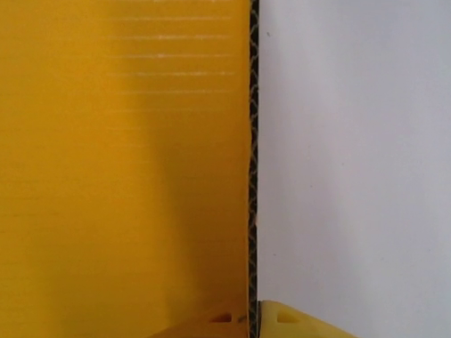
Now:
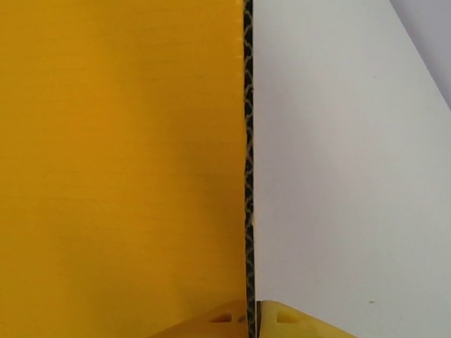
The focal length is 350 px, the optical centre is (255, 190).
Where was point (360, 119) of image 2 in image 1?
[448, 157]
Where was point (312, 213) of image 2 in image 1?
[380, 247]
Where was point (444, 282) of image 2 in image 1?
out of view
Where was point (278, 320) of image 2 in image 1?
on the gripper
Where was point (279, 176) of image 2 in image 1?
[359, 196]
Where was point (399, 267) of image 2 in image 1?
[446, 331]
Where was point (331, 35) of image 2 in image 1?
[443, 54]
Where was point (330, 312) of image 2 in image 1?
out of view
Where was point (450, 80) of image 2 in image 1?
out of view
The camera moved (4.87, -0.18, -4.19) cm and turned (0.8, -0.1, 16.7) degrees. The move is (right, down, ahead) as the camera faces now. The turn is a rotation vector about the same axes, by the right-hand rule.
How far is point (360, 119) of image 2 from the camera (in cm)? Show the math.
Same point in image 1: (448, 157)
Lens distortion: small
Without the rotation = (448, 157) rotated by (-0.8, 0.1, -16.7) degrees = (431, 108)
Disparity in x = 431 - 360 = 71 px
Pixels from centre = 431 - 255 = 176 px
Depth = (focal length * move right - pixels from centre * move ahead) / disparity = (350 * 4.87 - 176 * (-4.19)) / 71 = (1704.5 - (-737.44)) / 71 = 2441.94 / 71 = 34.4 cm
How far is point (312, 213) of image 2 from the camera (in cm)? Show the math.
Same point in image 1: (380, 247)
Lens distortion: small
Without the rotation = (380, 247) rotated by (-0.8, 0.1, -16.7) degrees = (393, 213)
Disparity in x = 393 - 312 = 81 px
Pixels from centre = 393 - 255 = 138 px
Depth = (focal length * move right - pixels from centre * move ahead) / disparity = (350 * 4.87 - 138 * (-4.19)) / 81 = (1704.5 - (-578.22)) / 81 = 2282.72 / 81 = 28.2 cm
